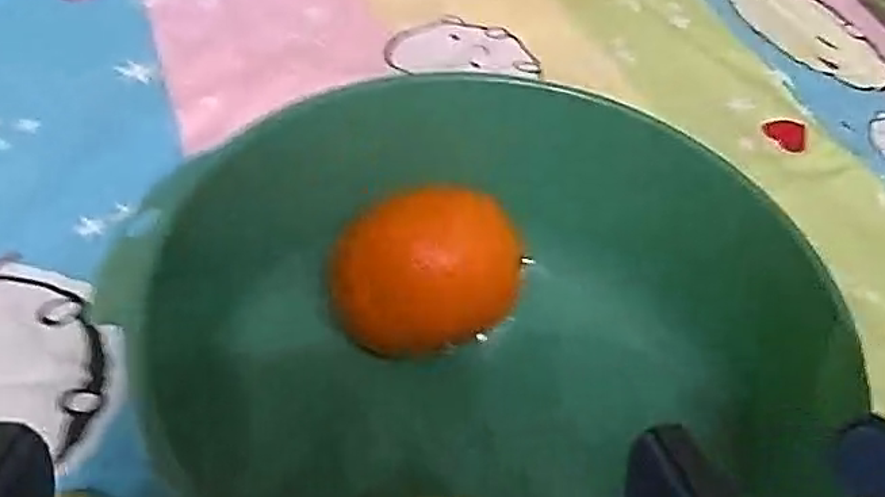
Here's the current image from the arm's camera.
### Estimate how far the orange at (425, 271) lies from the green bowl at (673, 295) in the physical scene. In millimeters, please. No need to be exact. Number only.
100

### Does the orange at (425, 271) have a width larger than 100 millimetres? Reply YES or NO.
NO.

